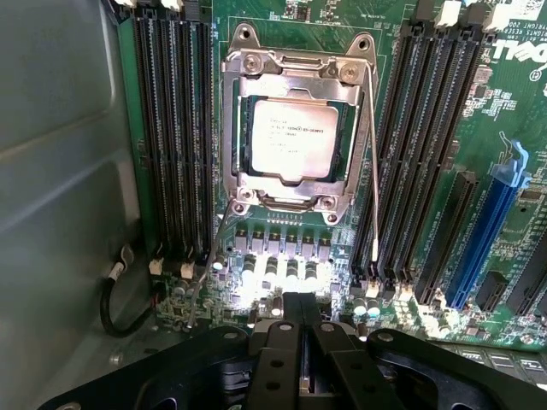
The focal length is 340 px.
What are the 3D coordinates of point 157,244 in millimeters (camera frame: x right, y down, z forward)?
(-76, 24, 221)

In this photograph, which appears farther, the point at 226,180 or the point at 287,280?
the point at 287,280

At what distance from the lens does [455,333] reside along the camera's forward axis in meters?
0.242

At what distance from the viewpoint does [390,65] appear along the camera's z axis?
0.528 ft

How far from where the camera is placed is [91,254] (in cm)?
17.6

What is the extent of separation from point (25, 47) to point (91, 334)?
0.143 meters

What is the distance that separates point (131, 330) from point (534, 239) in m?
0.252

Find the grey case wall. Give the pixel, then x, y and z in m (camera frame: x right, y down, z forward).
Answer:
(61,171), at (-0.090, -0.016, 0.141)

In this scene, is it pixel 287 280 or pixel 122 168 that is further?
pixel 287 280

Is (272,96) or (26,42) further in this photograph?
(272,96)

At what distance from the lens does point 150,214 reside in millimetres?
215

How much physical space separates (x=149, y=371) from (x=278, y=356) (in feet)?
0.107

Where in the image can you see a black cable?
(106, 311)

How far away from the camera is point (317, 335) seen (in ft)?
0.341

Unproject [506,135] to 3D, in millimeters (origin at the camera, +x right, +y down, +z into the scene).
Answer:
(121, -38, 173)

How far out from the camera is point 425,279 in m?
0.217

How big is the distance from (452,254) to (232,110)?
160 millimetres

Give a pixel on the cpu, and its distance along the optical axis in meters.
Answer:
[293,137], 0.174 meters

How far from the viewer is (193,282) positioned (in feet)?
0.786

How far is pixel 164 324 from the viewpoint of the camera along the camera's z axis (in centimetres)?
26.5
